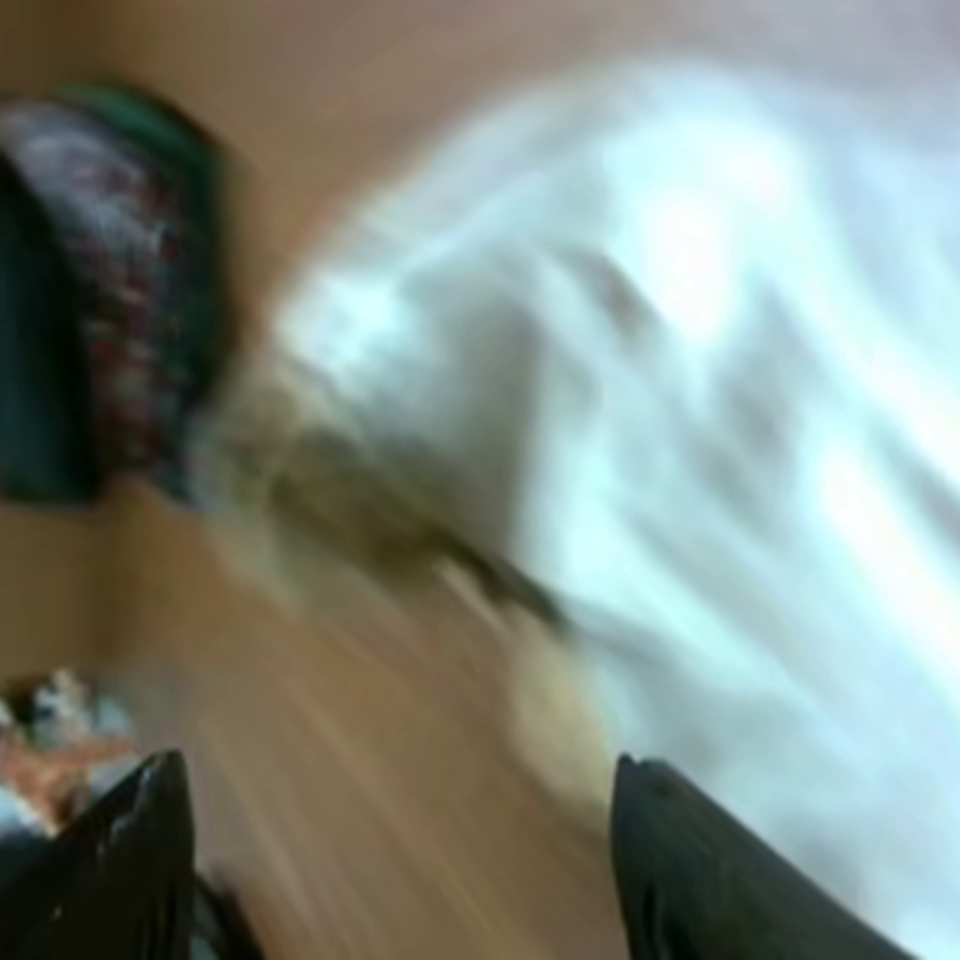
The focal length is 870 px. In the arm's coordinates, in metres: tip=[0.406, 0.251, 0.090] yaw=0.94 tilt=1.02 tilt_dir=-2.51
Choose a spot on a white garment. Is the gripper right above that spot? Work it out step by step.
White garment: at (772, 329)
Where the gripper would land: (928, 623)
Offset right in the picture ≈ -0.036 m
Offset up in the picture ≈ 0.051 m
Picture right, in the arm's axes = (cos(yaw), sin(yaw)) = (cos(0.94), sin(0.94)) = (0.590, 0.808)
Picture up, in the arm's axes = (-sin(yaw), cos(yaw)) = (-0.808, 0.590)
Move = offset right × picture right + offset up × picture up = -0.036 × (0.590, 0.808) + 0.051 × (-0.808, 0.590) = (-0.062, 0.001) m
New position = tip + move = (0.406, 0.251) + (-0.062, 0.001) = (0.344, 0.252) m
Distance to move = √((-0.062)² + 0.001²) = 0.062 m
Lined up (within 0.02 m)? 0.062 ≥ 0.02, so no
